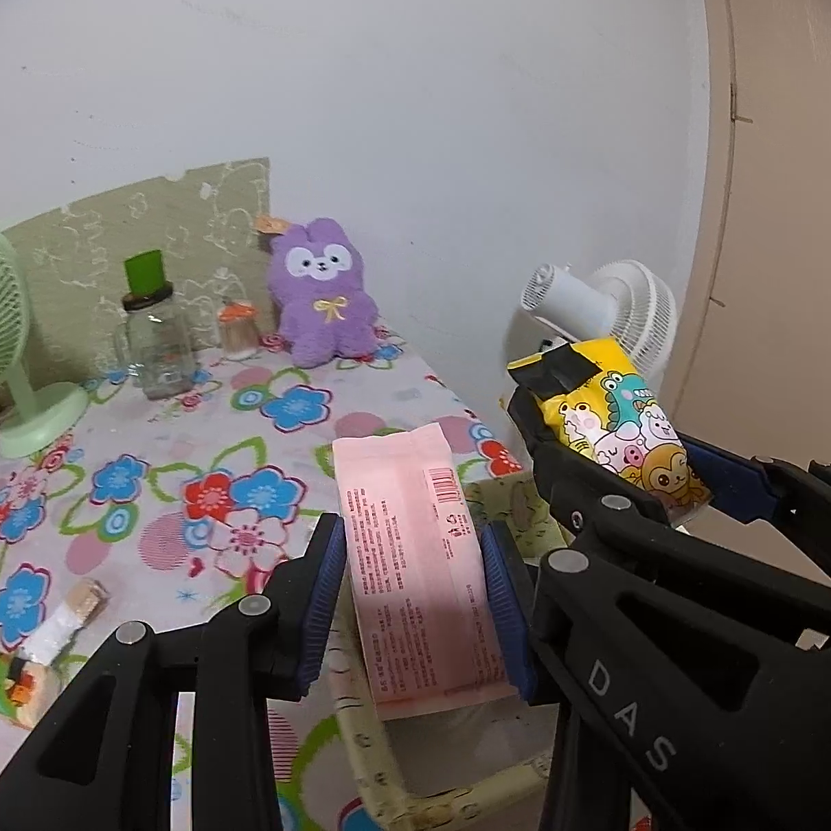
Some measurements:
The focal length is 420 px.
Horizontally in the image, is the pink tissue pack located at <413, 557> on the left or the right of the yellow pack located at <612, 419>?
left

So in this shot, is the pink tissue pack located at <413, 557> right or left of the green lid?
right

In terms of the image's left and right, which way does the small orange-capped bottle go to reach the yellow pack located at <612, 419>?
right

